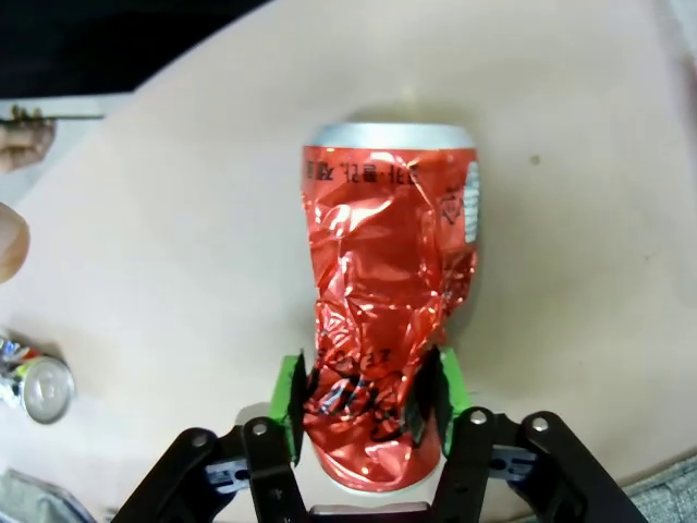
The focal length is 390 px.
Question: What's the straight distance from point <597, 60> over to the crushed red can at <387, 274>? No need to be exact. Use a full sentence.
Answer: Measured in 3D, the distance from point <597, 60> to the crushed red can at <387, 274> is 0.11 meters.

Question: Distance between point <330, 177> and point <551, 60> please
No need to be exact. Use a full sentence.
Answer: Taking depth into account, point <330, 177> and point <551, 60> are 0.09 meters apart.

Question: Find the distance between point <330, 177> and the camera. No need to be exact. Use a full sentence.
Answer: The distance from the camera to point <330, 177> comes out to 0.11 meters.

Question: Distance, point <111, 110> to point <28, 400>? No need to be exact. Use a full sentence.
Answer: The vector from point <111, 110> to point <28, 400> has a length of 0.20 meters.

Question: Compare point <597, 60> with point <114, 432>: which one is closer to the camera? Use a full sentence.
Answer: In the comparison between point <597, 60> and point <114, 432>, the closer to the camera is point <597, 60>.

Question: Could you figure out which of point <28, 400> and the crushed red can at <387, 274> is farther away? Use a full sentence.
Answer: Given point <28, 400> and the crushed red can at <387, 274>, the farther one from the lens is point <28, 400>.

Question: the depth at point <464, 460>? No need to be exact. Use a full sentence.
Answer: The depth at point <464, 460> is 0.09 meters.

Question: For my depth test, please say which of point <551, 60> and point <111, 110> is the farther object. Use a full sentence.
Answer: Of point <551, 60> and point <111, 110>, the camera is farther from point <111, 110>.

